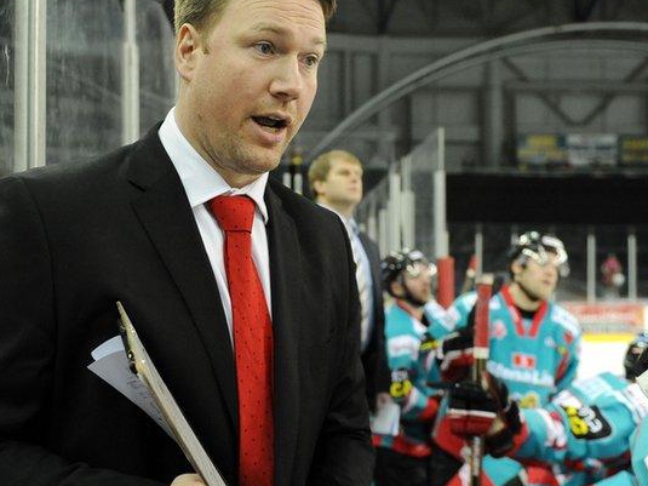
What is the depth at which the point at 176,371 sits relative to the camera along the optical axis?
1.04m

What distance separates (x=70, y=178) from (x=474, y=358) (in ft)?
7.26

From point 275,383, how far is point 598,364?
313 inches

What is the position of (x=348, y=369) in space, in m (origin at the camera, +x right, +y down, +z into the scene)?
(0.03, 0.15, 1.28)

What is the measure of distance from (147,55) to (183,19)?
1.97 meters

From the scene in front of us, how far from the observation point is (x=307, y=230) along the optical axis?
127cm

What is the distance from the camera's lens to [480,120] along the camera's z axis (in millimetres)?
17874

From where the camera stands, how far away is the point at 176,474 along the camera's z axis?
3.50 ft

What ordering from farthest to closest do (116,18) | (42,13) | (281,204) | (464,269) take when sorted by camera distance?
(464,269), (116,18), (42,13), (281,204)

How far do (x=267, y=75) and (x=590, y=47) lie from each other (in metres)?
15.4

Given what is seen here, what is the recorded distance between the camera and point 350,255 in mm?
1352

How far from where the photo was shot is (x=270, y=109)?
45.0 inches

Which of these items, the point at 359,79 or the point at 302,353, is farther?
the point at 359,79

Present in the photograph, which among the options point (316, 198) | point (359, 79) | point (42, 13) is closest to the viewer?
point (42, 13)

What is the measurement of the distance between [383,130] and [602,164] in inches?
143

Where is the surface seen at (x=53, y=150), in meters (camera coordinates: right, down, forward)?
(-0.47, -0.16, 1.88)

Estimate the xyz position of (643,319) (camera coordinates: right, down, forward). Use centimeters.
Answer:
(327, 78, 1078)

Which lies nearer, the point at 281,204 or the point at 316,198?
the point at 281,204

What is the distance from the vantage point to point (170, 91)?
11.5ft

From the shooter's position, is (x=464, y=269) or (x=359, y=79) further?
(x=359, y=79)

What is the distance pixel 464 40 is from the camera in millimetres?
17613

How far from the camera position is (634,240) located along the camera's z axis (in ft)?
40.3

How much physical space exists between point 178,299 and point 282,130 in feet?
0.75
